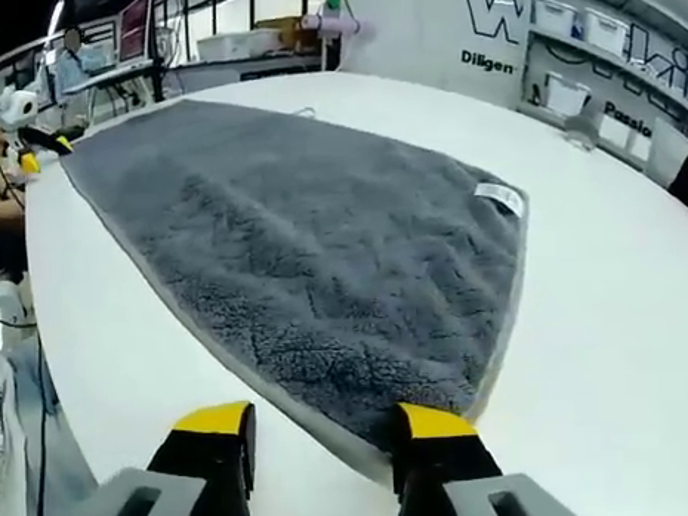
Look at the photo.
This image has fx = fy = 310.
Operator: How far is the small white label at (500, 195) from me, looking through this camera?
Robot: about 26.2 centimetres
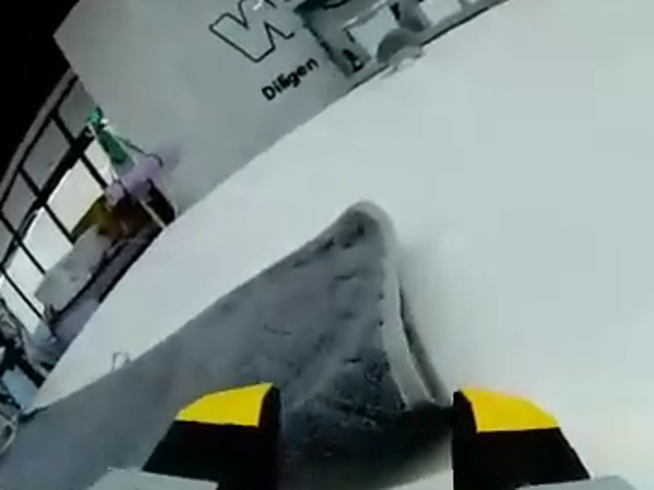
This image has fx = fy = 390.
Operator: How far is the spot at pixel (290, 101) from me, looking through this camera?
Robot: about 267.5 centimetres
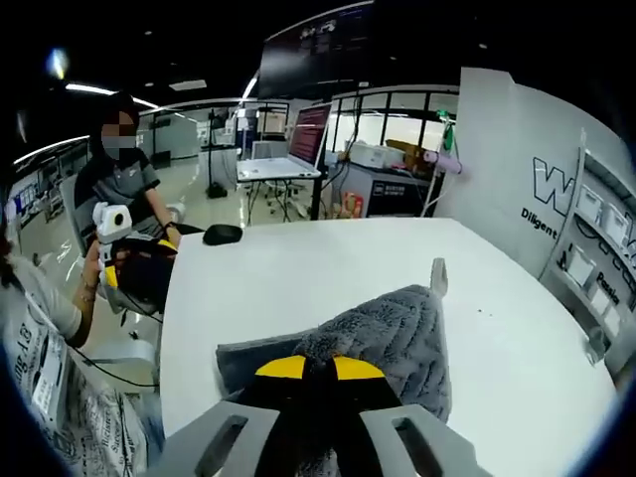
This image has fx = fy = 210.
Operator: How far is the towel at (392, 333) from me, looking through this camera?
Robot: about 11.3 centimetres
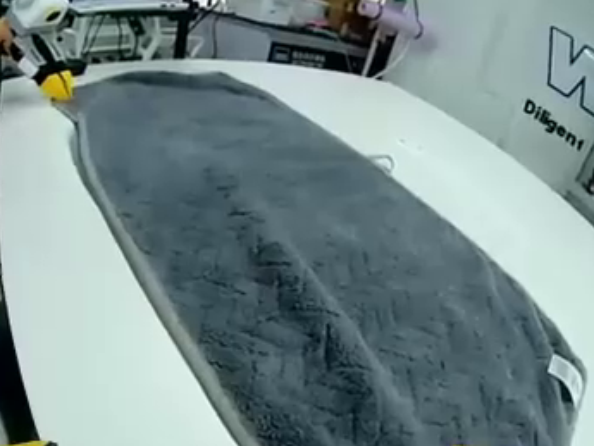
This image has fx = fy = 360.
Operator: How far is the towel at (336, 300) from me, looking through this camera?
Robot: about 24.1 centimetres
